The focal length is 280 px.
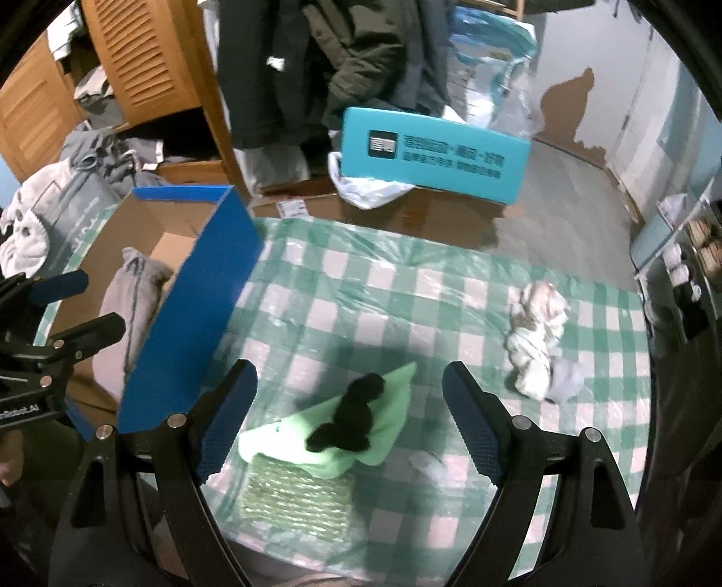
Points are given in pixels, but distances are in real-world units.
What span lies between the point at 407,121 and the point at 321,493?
0.528m

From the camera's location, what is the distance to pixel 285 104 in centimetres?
47.2

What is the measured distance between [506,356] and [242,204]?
1.142ft

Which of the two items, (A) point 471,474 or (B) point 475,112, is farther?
(B) point 475,112

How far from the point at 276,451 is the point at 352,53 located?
59.2 centimetres

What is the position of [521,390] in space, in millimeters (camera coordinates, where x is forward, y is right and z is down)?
(227, 172, 98)

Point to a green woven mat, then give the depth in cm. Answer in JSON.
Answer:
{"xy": [293, 497], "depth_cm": 20.5}

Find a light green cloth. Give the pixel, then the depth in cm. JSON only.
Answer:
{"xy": [393, 398], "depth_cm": 27.1}

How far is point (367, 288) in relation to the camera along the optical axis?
326 mm

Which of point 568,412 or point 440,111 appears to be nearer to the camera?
point 568,412

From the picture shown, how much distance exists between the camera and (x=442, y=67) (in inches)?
12.78

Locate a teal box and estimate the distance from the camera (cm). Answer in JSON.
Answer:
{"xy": [433, 154], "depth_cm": 43.0}

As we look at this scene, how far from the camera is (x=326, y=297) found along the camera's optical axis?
1.051ft

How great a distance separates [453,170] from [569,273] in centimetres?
65.2

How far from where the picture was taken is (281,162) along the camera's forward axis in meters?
0.756

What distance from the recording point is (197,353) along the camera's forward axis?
0.259 metres

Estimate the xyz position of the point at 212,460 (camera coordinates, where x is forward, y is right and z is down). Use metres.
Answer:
(0.064, -0.040, 0.050)

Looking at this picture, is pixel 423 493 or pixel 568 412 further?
pixel 568 412

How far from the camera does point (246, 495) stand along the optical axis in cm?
20.3

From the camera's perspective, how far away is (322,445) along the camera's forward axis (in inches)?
8.55
